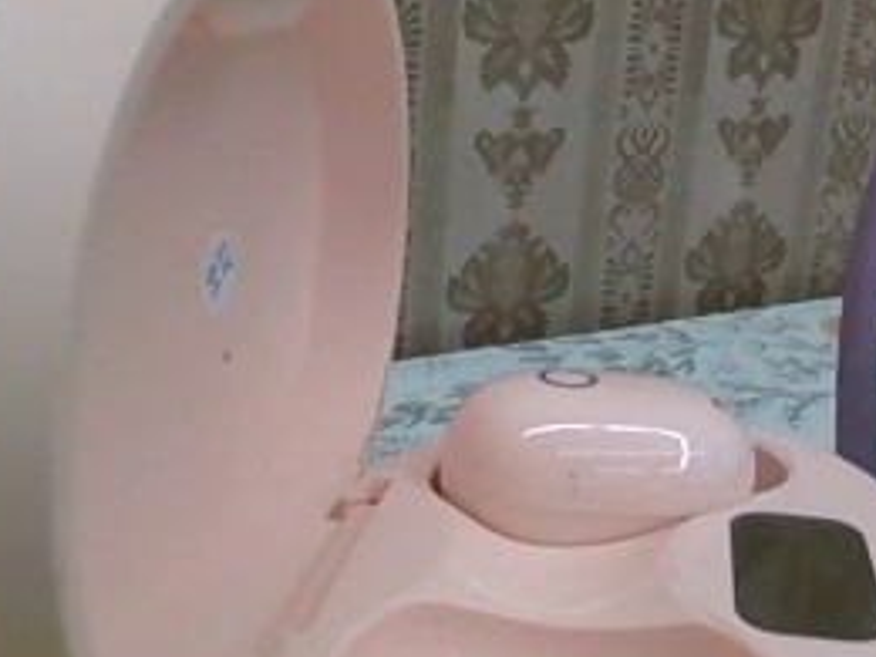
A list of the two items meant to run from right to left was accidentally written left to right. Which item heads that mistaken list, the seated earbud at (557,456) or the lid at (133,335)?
the lid
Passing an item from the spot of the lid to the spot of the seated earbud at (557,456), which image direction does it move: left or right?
right
